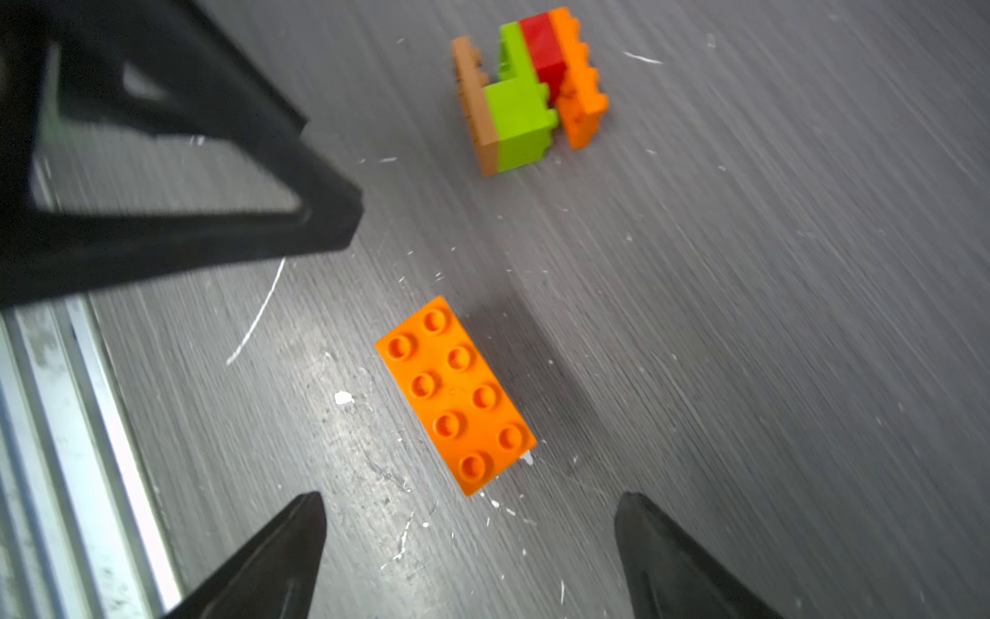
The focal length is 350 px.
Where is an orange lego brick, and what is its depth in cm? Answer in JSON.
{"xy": [479, 433], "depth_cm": 12.1}
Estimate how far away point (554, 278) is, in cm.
20.2
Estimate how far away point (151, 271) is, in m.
0.07
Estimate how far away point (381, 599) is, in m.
0.18
